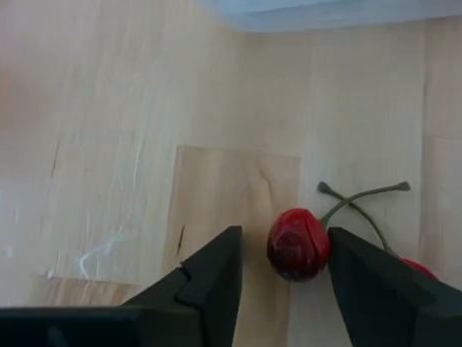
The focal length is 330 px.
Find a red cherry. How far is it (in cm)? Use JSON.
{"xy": [299, 247], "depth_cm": 9.8}
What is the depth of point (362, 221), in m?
0.113
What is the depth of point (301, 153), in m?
0.115
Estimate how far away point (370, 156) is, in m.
0.116
